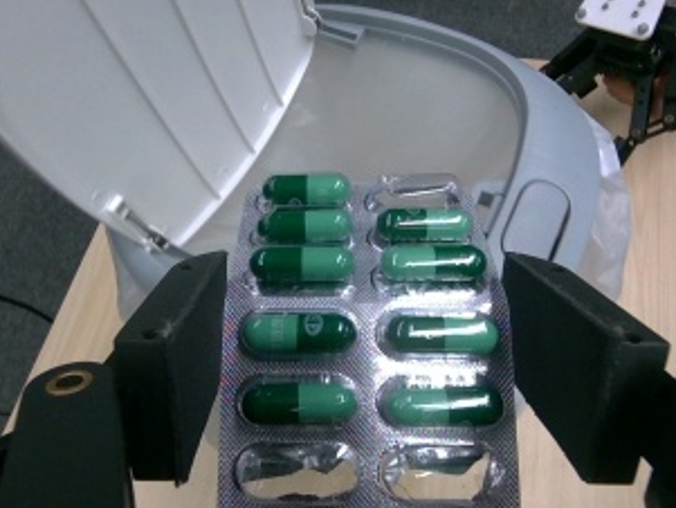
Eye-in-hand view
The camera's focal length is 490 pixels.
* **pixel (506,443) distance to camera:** 7.9 centimeters
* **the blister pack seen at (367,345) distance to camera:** 8.2 centimeters
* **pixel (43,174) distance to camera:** 15.4 centimeters
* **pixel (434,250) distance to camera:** 9.0 centimeters
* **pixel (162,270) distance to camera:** 20.0 centimeters
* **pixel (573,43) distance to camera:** 41.8 centimeters
